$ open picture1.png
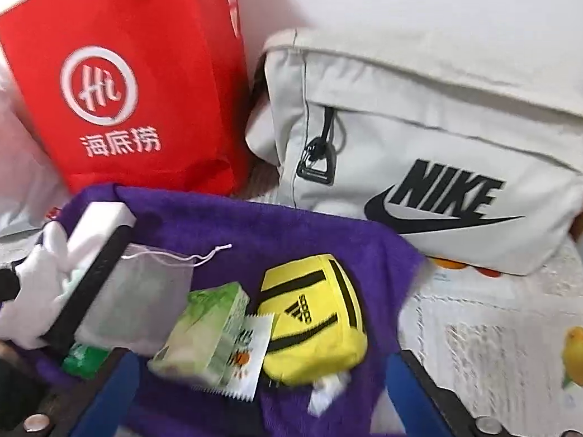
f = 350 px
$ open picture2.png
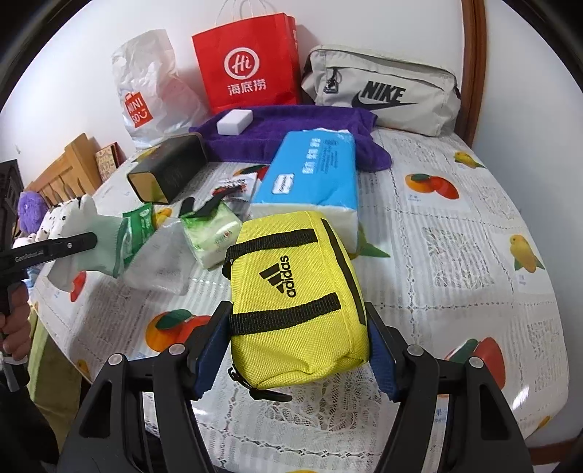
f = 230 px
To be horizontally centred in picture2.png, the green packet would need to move right.
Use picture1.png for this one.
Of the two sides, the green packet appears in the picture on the left.
